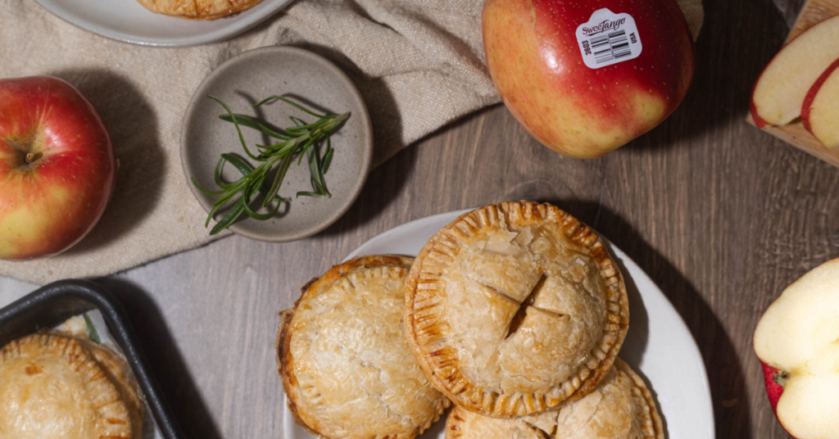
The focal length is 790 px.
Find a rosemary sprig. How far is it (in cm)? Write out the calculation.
Pixel: (268, 162)
Edge pixels: (206, 223), (348, 113)
Apparent size = √((348 − 206)² + (223 − 113)²) = 180 px
True size ≈ 8.1 cm
Depth = focal length × true size ÷ apparent size = 790 × 8.1 ÷ 180 = 35.5 cm
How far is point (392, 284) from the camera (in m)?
0.340
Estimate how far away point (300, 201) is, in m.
0.370
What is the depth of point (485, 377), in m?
0.317
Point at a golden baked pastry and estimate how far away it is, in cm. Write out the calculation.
Pixel: (514, 309)
Edge pixels: (405, 321), (625, 297)
Apparent size = √((625 − 405)² + (321 − 297)²) = 221 px
True size ≈ 8.9 cm
Depth = focal length × true size ÷ apparent size = 790 × 8.9 ÷ 221 = 31.8 cm
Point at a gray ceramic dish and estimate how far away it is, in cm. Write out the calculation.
Pixel: (291, 83)
Edge pixels: (214, 70), (348, 208)
Apparent size = √((348 − 214)² + (208 − 70)²) = 192 px
True size ≈ 9.0 cm
Depth = focal length × true size ÷ apparent size = 790 × 9.0 ÷ 192 = 37.0 cm
